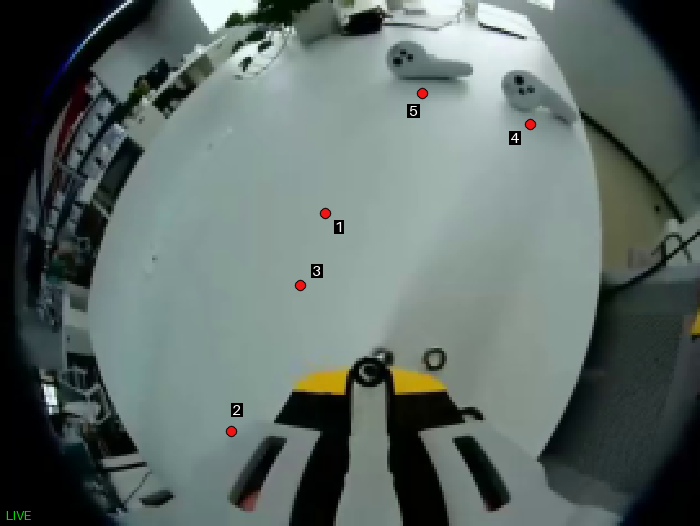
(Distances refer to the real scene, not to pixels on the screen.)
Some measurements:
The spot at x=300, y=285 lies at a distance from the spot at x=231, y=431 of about 20 cm.
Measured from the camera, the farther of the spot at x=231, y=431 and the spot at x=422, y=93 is the spot at x=422, y=93.
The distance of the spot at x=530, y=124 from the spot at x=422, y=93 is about 16 cm.
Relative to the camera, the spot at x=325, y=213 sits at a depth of 23 cm.
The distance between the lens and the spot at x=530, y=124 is 21 cm.
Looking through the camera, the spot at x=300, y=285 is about 21 cm away.
